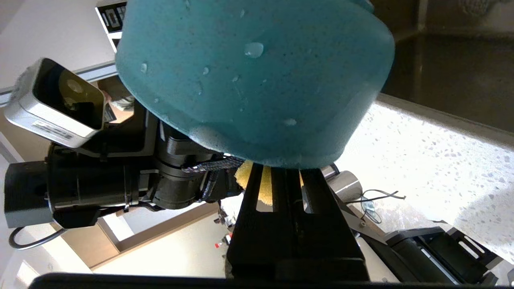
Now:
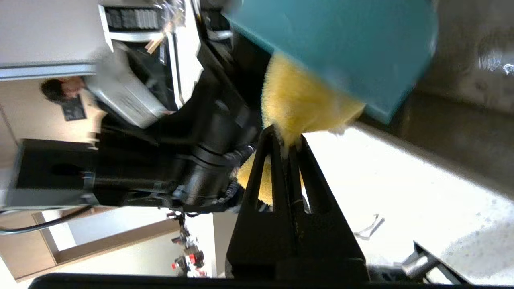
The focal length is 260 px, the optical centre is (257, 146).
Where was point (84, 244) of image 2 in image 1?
[140, 232]
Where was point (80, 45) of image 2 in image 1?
[91, 51]
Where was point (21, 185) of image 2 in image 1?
[8, 210]
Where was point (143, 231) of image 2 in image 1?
[188, 215]
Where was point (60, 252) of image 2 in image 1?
[121, 242]
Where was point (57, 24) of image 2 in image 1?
[66, 34]
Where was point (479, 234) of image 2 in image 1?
[493, 197]
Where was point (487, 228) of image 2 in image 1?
[501, 190]
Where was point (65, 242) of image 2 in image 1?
[123, 233]
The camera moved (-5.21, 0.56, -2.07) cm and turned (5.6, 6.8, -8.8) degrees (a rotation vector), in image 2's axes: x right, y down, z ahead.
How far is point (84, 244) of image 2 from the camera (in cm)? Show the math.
Match in image 1: (140, 232)
Lens distortion: small
Corrected for the turn = (140, 232) rotated by (-5.6, -6.8, 8.8) degrees = (80, 244)
Parallax in x = 80 - 84 = -4 px, too small to triangulate
Depth ≈ 365.8 cm
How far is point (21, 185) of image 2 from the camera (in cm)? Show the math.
Match in image 1: (8, 210)
Lens distortion: small
Corrected for the turn = (8, 210) rotated by (-5.6, -6.8, 8.8) degrees = (-77, 200)
Parallax in x = -77 - 21 = -98 px
Pixels from centre = -77 - 257 = -334 px
Depth = (focal length × move right - pixels from centre × move ahead) / parallax = (260 × (-5.21) - (-334) × (-2.07)) / (-98) = (-1354.6 - 691.38) / (-98) = -2045.98 / (-98) = 20.9 cm
